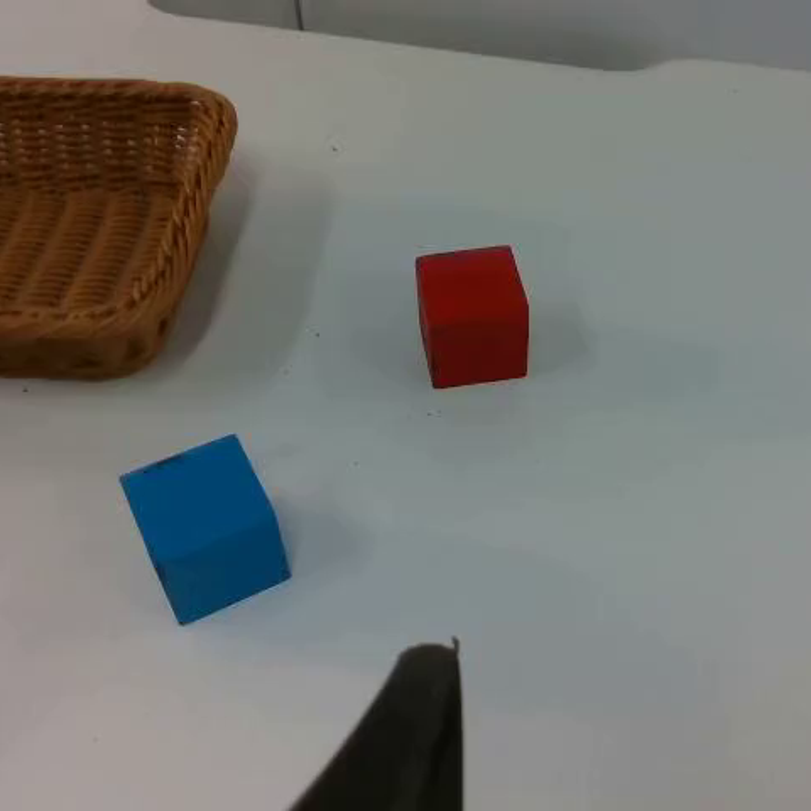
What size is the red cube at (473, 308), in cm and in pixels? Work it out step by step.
Real size: about 6.6 cm
Edge pixels: (465, 250), (483, 381)
Size in the image = sqrt((483 - 465)^2 + (381 - 250)^2) = 132 px
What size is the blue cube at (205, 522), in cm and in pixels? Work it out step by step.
Real size: about 6.6 cm
Edge pixels: (177, 455), (239, 600)
Size in the image = sqrt((239 - 177)^2 + (600 - 455)^2) = 158 px
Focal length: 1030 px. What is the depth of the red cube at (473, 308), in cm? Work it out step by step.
Distance = focal length * real size / size in the image = 1030 * 6.6 / 132 = 51.5 cm
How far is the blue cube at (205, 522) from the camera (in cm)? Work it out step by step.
Distance = focal length * real size / size in the image = 1030 * 6.6 / 158 = 43.0 cm
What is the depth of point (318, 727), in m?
0.406
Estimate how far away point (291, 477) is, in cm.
48.5
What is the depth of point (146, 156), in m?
0.595
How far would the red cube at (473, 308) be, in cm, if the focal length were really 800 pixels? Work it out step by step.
Distance = focal length * real size / size in the image = 800 * 6.6 / 132 = 40.0 cm
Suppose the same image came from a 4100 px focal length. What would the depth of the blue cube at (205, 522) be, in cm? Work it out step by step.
Distance = focal length * real size / size in the image = 4100 * 6.6 / 158 = 171.3 cm
